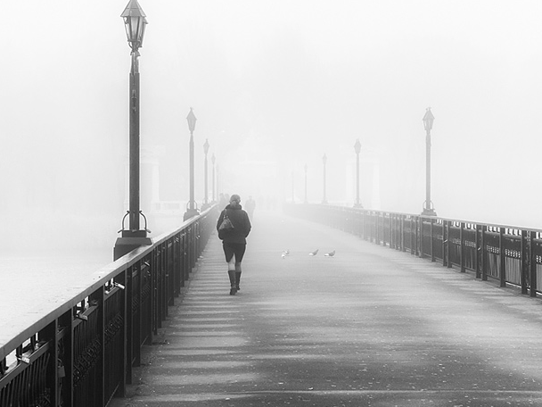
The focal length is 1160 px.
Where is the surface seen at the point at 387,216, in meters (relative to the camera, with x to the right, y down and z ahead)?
(4.08, 0.45, 40.95)

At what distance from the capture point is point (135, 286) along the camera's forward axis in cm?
1085

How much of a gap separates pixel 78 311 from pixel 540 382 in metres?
4.70

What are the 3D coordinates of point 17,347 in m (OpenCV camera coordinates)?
(-1.13, 0.64, 5.19)

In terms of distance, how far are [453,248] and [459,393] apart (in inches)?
692

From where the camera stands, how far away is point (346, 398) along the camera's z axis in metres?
9.45

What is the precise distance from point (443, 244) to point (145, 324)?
16.9 m

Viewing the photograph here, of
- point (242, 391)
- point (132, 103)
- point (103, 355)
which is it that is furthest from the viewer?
point (132, 103)

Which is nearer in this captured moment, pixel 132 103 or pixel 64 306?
pixel 64 306

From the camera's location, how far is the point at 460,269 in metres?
25.9

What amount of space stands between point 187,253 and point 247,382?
12.9 metres

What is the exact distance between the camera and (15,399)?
17.0 feet

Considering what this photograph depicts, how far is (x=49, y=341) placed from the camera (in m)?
6.05

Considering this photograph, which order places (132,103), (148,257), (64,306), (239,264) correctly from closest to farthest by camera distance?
(64,306)
(148,257)
(132,103)
(239,264)

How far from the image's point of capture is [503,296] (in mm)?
19378

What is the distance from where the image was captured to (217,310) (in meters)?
17.1

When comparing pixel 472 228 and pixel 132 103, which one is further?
pixel 472 228

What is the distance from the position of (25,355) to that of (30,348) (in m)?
0.17

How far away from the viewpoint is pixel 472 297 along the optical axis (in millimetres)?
19200

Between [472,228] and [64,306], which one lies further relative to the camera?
[472,228]

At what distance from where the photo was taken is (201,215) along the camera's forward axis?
35638 millimetres

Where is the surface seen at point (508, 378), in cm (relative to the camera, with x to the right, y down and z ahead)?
(213, 157, 1050)

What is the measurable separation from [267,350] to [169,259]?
4.36m
